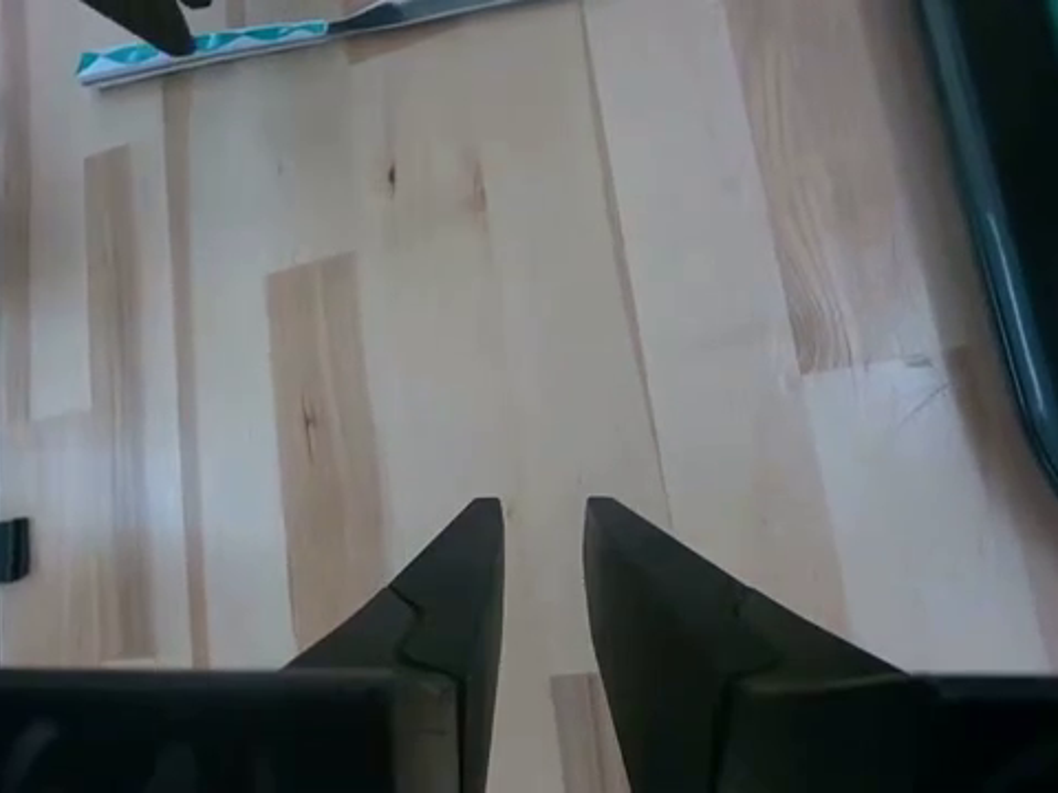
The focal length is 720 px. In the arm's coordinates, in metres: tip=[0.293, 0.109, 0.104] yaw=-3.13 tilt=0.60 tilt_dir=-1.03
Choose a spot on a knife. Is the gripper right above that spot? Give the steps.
Knife: pixel (111, 67)
Going straight down, the gripper lands at: (634, 517)
Error right in the picture ≈ -0.209 m
Error up in the picture ≈ 0.187 m
Picture right, in the arm's axes = (cos(yaw), sin(yaw)) = (cos(-3.13), sin(-3.13)) = (-1.000, -0.012)
Picture up, in the arm's axes = (-sin(yaw), cos(yaw)) = (0.012, -1.000)
Move = error right × picture right + error up × picture up = -0.209 × (-1.000, -0.012) + 0.187 × (0.012, -1.000) = (0.211, -0.184) m
Target = tip + move = (0.293, 0.109) + (0.211, -0.184) = (0.504, -0.075) m
Length of the move = √(0.211² + (-0.184)²) = 0.280 m
Lined up (within 0.02 m)? 0.280 ≥ 0.02, so no
